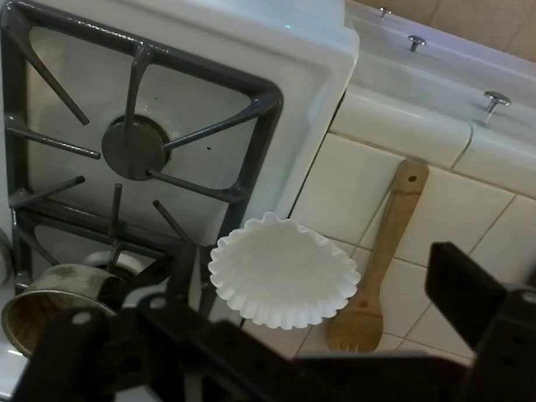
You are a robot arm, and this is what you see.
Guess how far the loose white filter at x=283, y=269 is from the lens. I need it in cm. 49 cm
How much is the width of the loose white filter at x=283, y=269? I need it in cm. 15 cm
